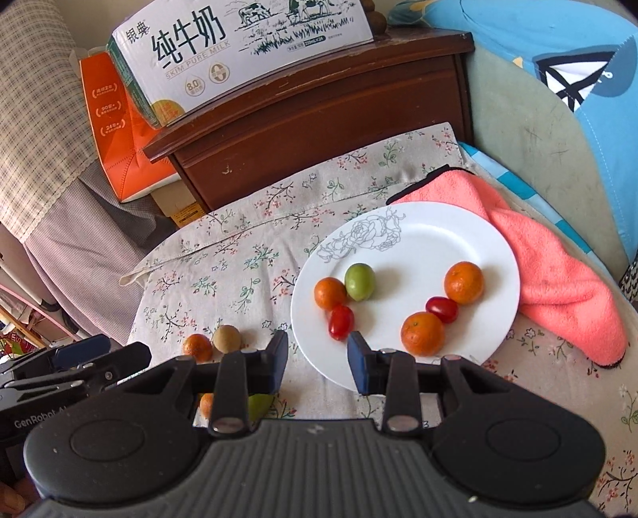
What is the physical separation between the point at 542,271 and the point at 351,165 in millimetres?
271

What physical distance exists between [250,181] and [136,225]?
1.034 feet

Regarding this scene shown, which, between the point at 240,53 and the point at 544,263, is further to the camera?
the point at 240,53

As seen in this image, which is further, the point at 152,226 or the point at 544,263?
the point at 152,226

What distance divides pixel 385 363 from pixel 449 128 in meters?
0.394

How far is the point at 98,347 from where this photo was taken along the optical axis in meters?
0.185

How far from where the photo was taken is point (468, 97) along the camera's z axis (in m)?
0.357

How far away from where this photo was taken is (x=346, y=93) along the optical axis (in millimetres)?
340

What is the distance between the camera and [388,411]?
0.063 meters

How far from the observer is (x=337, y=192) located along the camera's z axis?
15.37 inches

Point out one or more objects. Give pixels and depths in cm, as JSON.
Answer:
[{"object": "white plate", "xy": [419, 247], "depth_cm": 27.1}, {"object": "salmon towel", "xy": [558, 287], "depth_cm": 17.0}, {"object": "green fruit", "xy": [359, 281], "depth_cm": 24.5}]

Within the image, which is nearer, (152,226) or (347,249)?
(347,249)

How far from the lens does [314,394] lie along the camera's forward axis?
0.219 m

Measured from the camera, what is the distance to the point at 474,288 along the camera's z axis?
0.639 feet

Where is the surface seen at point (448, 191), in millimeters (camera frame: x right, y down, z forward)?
(140, -80, 281)

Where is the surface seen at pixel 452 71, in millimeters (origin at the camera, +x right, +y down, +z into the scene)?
(195, -280, 319)

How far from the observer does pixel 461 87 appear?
34.1 cm

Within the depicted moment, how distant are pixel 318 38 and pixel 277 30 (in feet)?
0.191
